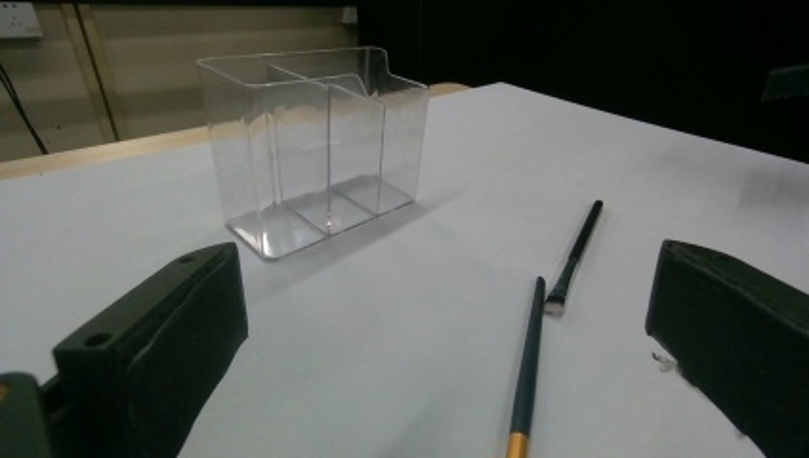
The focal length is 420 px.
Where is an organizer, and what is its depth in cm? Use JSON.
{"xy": [315, 119], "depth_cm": 21.6}
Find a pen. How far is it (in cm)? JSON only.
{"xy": [527, 378], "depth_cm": 17.9}
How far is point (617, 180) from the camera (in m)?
0.383
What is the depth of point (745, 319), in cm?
6.7
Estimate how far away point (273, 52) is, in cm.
157.5
